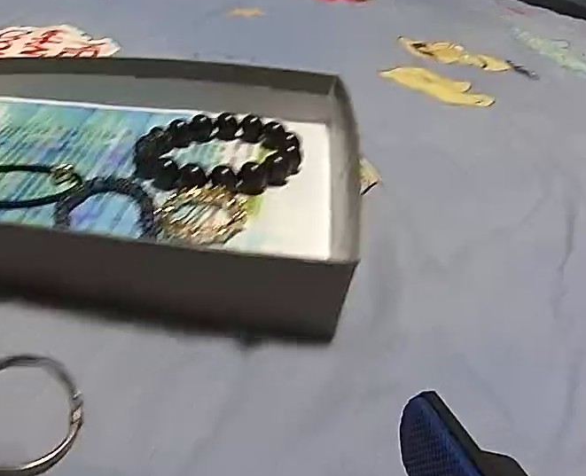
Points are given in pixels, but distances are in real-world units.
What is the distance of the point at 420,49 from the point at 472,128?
207mm

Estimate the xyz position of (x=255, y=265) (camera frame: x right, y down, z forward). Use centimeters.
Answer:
(-1.2, 0.9, 17.6)

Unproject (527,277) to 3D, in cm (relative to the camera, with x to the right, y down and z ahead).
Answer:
(11.4, 1.7, 24.5)

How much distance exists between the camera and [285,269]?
17.7cm

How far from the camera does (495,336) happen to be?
20.8cm

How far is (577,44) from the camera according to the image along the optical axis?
2.441 ft

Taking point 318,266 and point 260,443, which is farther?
point 318,266

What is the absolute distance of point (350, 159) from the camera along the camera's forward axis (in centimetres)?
25.7

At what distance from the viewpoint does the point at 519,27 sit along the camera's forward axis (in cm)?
76.2

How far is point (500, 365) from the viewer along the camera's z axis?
194 mm

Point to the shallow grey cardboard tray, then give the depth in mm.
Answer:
(40, 265), 182 mm

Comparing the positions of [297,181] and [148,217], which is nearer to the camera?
[148,217]

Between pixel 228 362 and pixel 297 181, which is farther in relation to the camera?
pixel 297 181

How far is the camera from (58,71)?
333mm

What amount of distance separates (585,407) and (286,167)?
182mm

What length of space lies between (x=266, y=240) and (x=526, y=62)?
0.502 m

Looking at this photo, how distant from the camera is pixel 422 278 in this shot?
231 millimetres

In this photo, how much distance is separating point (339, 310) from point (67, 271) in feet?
0.318
